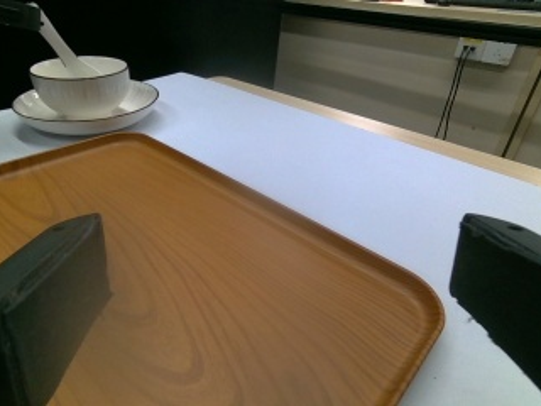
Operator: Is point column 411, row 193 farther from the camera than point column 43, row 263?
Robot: yes
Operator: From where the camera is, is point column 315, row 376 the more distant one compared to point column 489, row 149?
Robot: no
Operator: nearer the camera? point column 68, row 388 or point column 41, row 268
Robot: Pretty sure it's point column 41, row 268.
